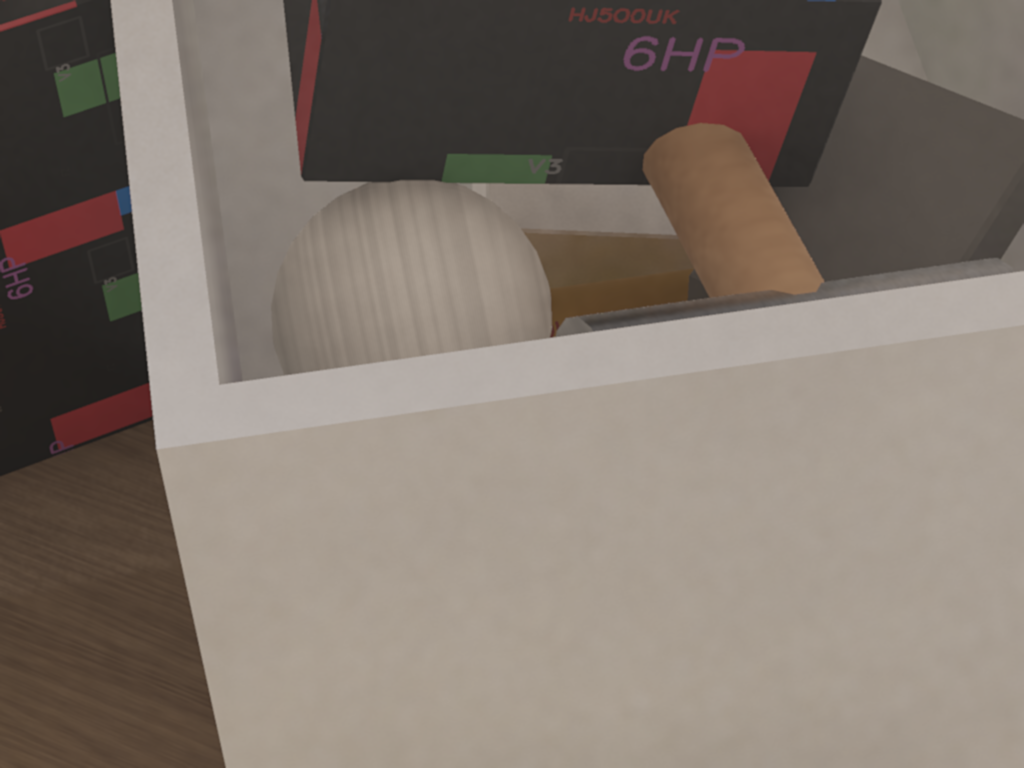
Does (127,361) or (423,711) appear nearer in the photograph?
(423,711)

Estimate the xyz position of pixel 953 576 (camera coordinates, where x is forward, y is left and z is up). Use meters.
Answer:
(0.556, -0.098, -0.043)

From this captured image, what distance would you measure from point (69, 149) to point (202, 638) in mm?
174

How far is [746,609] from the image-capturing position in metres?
0.552

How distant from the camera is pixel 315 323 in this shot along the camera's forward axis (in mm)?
574

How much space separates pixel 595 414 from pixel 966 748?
188mm

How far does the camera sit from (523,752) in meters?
0.587

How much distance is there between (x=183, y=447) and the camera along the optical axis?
0.472m

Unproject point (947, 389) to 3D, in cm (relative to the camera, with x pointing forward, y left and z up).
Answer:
(49.8, -8.6, -0.1)

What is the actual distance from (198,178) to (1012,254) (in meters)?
0.301

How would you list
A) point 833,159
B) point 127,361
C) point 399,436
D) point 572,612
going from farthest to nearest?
1. point 127,361
2. point 833,159
3. point 572,612
4. point 399,436

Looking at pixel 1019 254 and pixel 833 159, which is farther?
pixel 1019 254

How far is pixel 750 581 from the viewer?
543 millimetres

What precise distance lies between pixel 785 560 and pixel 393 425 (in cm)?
10.6

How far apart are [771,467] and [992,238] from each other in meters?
0.144

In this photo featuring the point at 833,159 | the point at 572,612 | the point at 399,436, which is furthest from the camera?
the point at 833,159

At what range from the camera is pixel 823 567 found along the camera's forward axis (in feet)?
1.784

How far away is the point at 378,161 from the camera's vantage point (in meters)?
0.583

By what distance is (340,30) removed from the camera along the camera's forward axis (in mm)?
546

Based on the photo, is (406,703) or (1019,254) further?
(1019,254)

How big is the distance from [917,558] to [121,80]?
199 millimetres

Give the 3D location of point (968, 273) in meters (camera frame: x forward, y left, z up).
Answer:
(0.576, -0.105, 0.025)

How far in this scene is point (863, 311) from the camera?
1.601 feet
